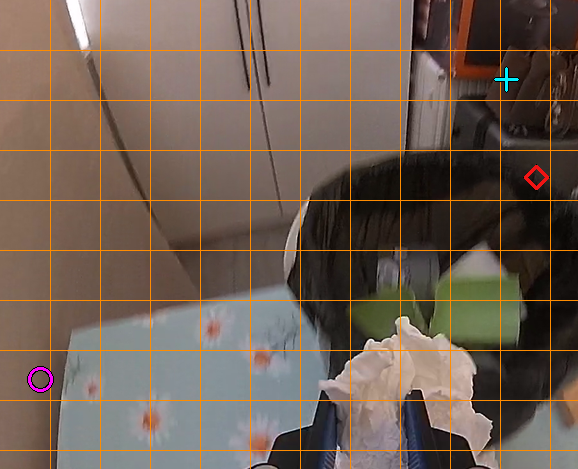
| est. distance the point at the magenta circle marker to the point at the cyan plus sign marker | 112.8 centimetres. |
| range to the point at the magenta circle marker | 43.2 centimetres. |
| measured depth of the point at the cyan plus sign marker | 83.9 centimetres. |
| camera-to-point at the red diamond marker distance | 30.8 centimetres. |
